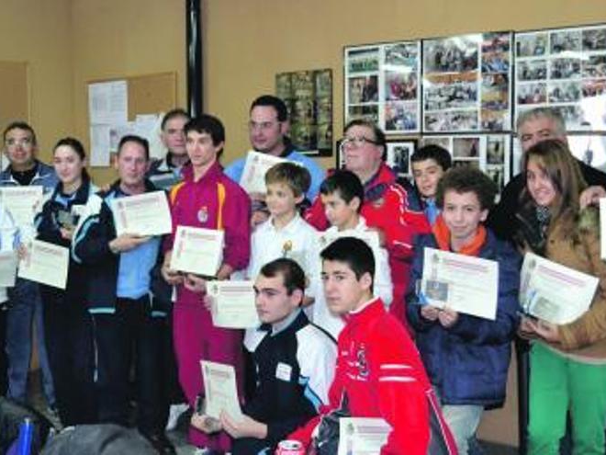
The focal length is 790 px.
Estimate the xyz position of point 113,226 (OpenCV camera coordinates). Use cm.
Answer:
(-92, 0, 384)

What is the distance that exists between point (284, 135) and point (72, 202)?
3.78 ft

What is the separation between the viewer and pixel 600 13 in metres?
4.15

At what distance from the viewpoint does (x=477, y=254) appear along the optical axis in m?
2.85

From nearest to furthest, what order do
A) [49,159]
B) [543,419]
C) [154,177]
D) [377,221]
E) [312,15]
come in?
[543,419] → [377,221] → [154,177] → [312,15] → [49,159]

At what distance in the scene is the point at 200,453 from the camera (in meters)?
3.70

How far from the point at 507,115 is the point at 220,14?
245 centimetres

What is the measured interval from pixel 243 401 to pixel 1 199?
6.23ft

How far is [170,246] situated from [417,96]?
1.96 meters

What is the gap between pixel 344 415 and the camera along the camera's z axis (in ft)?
8.40

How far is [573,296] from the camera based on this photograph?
8.63ft

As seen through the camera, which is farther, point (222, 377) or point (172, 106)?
point (172, 106)

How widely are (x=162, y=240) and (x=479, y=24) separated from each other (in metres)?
2.23

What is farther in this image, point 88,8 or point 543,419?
point 88,8

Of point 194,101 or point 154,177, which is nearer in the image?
point 154,177

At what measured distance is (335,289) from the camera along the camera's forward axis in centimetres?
269

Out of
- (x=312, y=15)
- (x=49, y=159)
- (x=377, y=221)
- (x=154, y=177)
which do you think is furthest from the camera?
(x=49, y=159)

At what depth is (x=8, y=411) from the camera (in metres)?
2.28

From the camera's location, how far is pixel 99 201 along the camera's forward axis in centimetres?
388

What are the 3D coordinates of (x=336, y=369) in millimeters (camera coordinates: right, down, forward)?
(116, 495, 2739)

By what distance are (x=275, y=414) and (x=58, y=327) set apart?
1.67 meters

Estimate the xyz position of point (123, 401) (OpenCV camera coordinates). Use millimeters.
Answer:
(-891, 861, 3902)

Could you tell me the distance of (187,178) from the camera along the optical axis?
3855 millimetres
